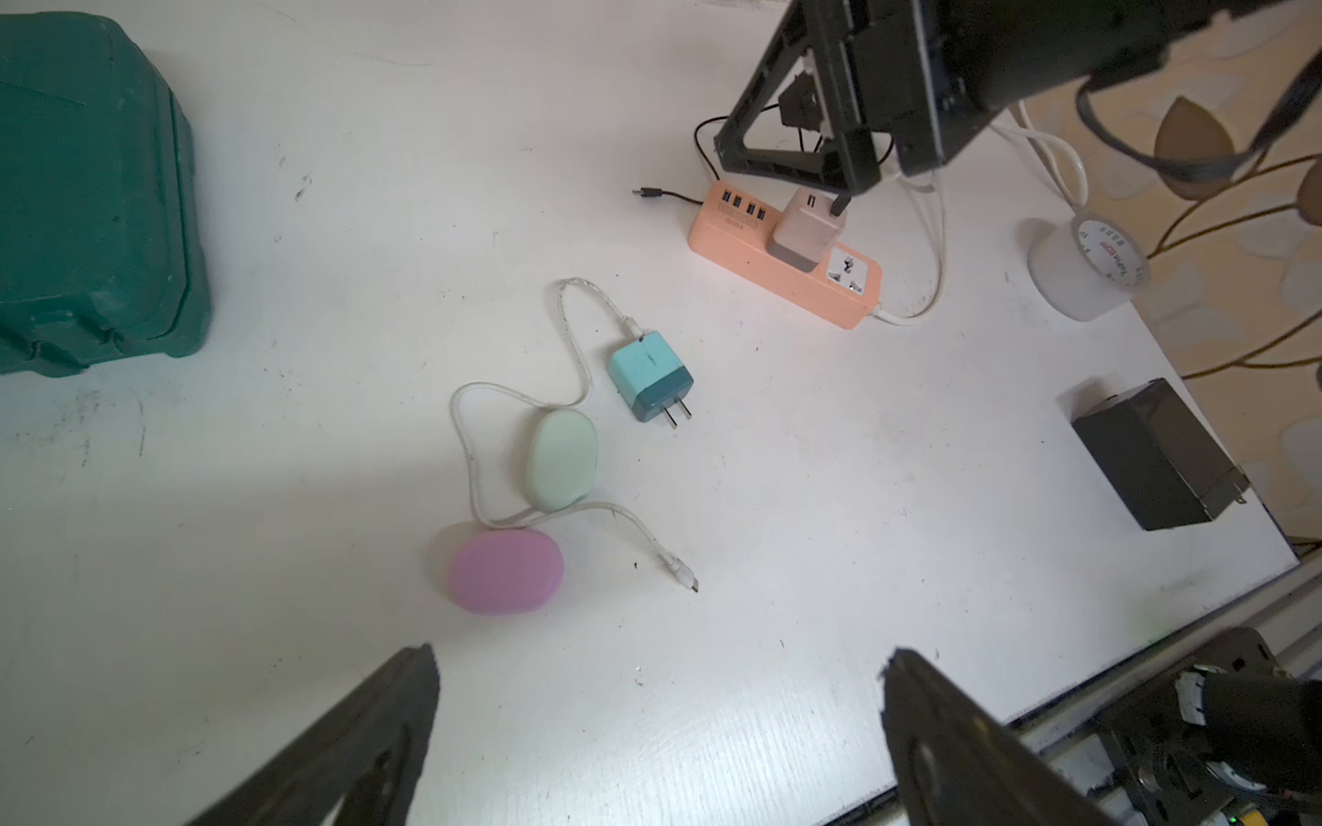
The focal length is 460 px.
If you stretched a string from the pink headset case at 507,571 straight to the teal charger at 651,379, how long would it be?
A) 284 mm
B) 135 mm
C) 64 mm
B
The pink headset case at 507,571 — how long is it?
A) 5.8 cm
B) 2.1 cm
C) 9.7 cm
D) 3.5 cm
A
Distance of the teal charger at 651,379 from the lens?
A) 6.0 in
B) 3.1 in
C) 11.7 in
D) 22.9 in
C
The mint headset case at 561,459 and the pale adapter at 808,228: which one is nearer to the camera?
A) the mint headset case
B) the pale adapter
A
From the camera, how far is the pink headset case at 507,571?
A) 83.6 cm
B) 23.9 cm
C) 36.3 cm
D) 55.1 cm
B
